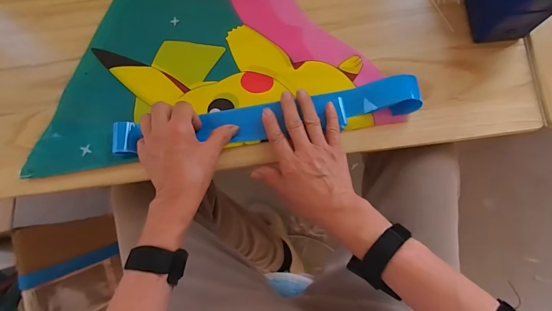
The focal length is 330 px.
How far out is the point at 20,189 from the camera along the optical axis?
1.468 feet

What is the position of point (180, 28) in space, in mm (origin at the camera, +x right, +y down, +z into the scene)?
(-137, -181, 466)

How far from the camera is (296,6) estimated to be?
468mm

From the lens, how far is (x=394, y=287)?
32.5 centimetres

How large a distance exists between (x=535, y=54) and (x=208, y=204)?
0.551m

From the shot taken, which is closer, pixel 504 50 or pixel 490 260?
pixel 504 50

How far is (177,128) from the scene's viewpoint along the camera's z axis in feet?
1.236

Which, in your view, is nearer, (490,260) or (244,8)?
(244,8)

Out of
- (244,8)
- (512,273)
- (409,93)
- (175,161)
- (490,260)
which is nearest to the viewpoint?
(175,161)

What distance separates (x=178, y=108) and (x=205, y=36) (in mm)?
130

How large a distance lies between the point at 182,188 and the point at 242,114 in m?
0.141

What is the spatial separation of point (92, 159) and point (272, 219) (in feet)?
1.688

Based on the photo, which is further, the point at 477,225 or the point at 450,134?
the point at 477,225

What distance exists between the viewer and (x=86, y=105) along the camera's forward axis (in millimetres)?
447

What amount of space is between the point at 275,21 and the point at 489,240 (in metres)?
1.120

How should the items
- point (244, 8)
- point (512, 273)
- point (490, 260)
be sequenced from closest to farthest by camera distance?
point (244, 8) → point (512, 273) → point (490, 260)

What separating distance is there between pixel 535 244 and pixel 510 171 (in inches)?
9.66

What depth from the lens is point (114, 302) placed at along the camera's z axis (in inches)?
12.20

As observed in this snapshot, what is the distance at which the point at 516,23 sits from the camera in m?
0.410

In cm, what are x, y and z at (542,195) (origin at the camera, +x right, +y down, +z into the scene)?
(85.9, 12.8, 104.9)

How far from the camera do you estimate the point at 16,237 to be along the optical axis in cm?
58.8

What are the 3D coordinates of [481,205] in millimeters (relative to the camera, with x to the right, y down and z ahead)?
(743, 181, 1177)

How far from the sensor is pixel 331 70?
45.5 centimetres
